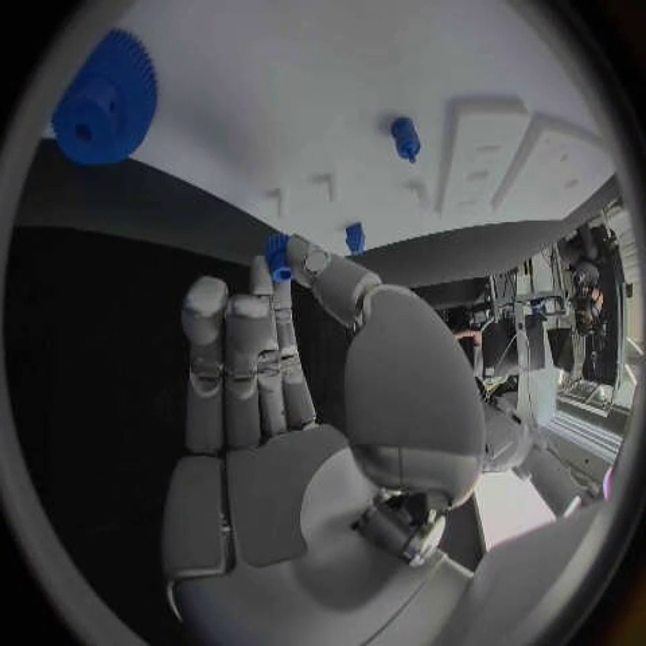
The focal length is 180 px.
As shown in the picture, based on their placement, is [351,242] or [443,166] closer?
[443,166]

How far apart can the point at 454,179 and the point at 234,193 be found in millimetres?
166

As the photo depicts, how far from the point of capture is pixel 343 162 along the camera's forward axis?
0.102 m

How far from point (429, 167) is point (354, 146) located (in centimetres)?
6.0

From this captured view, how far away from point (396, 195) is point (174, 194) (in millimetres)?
179

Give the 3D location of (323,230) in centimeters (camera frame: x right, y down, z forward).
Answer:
(0.7, -7.9, 18.8)

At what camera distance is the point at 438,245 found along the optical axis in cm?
24.4

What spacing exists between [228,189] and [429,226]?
0.213 m

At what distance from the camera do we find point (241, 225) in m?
0.161

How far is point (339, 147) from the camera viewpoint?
0.297 feet

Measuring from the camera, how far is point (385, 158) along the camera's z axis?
97 millimetres

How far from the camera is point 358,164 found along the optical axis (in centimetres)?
10.4

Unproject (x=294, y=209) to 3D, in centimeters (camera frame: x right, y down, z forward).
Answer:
(-2.0, -7.8, 14.6)

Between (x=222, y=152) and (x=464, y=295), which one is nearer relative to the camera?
(x=222, y=152)

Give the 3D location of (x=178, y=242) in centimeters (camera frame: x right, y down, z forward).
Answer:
(-15.4, -7.0, 15.9)

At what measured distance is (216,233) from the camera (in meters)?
0.164

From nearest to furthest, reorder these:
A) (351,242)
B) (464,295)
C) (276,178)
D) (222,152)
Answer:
(222,152)
(276,178)
(351,242)
(464,295)

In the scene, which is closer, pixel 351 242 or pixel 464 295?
pixel 351 242

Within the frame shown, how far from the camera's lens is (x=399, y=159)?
97 mm

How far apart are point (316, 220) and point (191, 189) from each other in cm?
11.3

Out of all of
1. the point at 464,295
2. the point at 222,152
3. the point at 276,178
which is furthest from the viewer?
the point at 464,295

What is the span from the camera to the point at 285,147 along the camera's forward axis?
0.284 ft

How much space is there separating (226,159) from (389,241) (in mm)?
206
